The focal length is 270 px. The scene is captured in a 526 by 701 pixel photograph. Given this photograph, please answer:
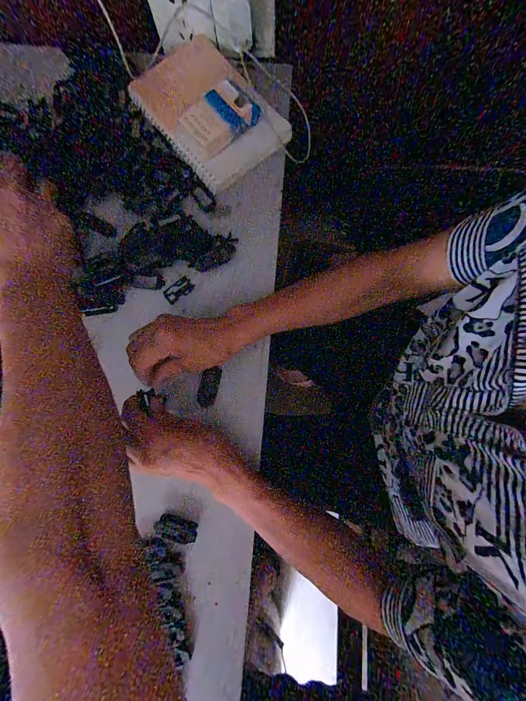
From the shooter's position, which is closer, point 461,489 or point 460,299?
point 461,489

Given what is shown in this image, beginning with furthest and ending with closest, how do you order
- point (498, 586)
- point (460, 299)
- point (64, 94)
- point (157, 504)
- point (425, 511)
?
1. point (64, 94)
2. point (157, 504)
3. point (460, 299)
4. point (425, 511)
5. point (498, 586)

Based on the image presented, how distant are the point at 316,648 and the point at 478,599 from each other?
0.780 meters

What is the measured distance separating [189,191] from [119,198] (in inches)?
3.74

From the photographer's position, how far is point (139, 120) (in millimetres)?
383

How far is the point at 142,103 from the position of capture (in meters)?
0.384

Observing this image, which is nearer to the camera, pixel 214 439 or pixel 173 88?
pixel 214 439

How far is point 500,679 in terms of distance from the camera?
6.74 inches

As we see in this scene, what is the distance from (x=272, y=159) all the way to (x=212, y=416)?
360 mm

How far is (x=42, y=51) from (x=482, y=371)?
0.618m

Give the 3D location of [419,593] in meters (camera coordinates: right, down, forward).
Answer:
(0.132, 0.204, 0.227)

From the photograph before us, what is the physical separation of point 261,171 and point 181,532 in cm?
48.5

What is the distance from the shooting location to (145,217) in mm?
374

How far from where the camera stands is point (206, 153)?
14.41 inches

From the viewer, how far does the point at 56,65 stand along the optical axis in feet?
1.149

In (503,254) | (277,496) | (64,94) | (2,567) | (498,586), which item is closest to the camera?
(2,567)

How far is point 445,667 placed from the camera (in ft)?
0.652

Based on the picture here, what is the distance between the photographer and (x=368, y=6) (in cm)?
25.1

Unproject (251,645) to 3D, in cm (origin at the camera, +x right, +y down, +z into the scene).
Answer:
(-2.9, 70.7, 64.5)

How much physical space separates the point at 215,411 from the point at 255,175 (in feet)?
1.078

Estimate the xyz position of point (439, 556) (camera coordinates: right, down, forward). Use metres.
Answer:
(0.145, 0.170, 0.222)

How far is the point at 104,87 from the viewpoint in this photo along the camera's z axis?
37.4cm

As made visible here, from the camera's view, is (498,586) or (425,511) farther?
(425,511)
